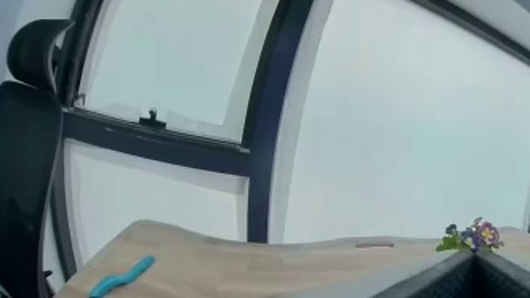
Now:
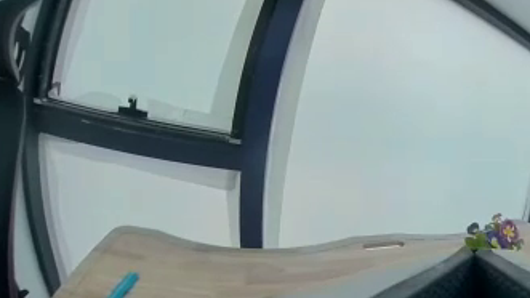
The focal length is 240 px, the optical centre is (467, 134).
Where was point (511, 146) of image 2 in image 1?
[508, 156]
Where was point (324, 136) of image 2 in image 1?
[326, 147]
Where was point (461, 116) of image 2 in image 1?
[457, 127]
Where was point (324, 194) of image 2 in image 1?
[326, 200]
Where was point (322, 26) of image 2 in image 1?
[324, 47]
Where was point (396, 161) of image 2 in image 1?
[393, 170]
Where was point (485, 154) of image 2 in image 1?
[482, 164]
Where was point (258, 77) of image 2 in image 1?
[266, 93]
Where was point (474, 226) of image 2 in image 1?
[452, 227]
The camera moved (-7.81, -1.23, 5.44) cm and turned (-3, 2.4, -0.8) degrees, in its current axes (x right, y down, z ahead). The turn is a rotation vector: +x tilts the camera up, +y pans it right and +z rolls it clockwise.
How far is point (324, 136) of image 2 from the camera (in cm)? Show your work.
Match in image 1: (326, 147)
Lens distortion: too large to triangulate
Depth ~ 81.4 cm
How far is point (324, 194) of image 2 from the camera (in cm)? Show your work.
Match in image 1: (326, 200)
Lens distortion: too large to triangulate
Depth ~ 83.4 cm
